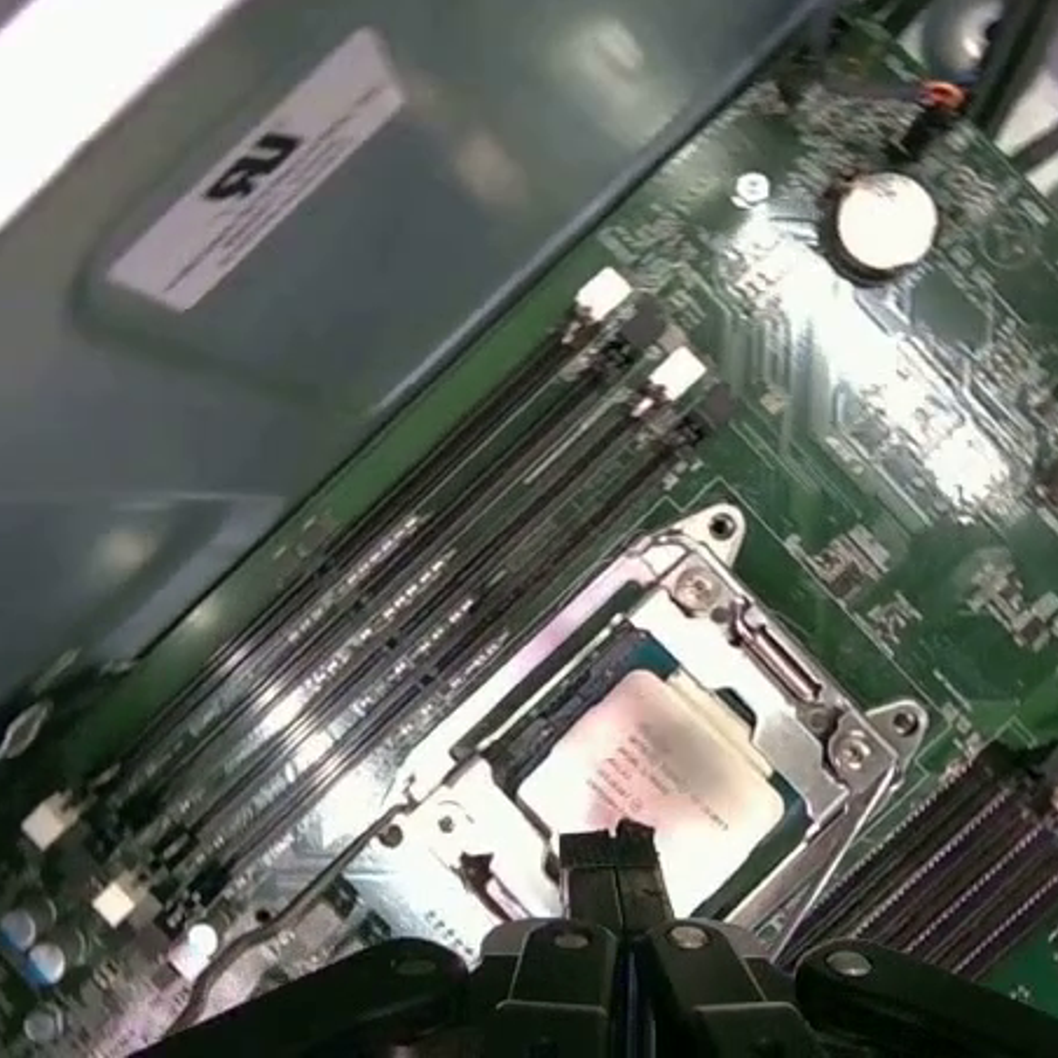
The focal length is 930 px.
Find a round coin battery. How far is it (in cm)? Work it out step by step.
Location: (888, 218)
Edge pixels: (834, 223), (937, 223)
Apparent size = 937 - 834 = 103 px
True size: about 2.1 cm
Distance = focal length * true size / apparent size = 930 * 2.1 / 103 = 19.0 cm
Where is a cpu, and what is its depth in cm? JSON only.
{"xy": [668, 778], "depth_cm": 18.5}
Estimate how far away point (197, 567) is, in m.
0.187
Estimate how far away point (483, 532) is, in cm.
19.1
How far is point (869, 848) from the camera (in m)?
0.191
